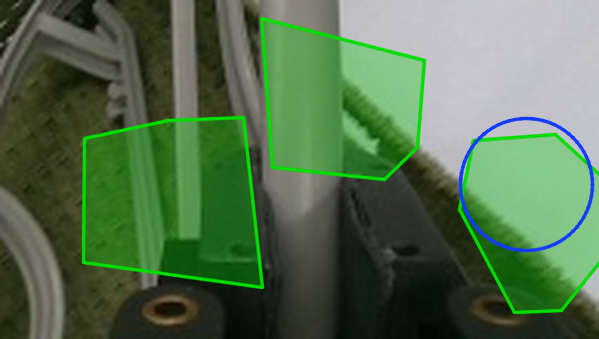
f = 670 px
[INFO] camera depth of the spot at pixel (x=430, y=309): 80 millimeters.
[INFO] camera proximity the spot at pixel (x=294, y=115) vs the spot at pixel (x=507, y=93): The spot at pixel (x=294, y=115).
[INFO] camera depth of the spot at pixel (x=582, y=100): 382 millimeters.
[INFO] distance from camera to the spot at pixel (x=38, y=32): 346 millimeters.
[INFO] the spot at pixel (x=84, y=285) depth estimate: 339 millimeters.
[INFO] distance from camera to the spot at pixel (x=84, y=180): 362 millimeters.
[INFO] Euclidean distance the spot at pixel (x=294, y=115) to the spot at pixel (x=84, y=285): 275 millimeters.
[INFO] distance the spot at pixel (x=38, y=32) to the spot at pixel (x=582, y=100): 297 millimeters.
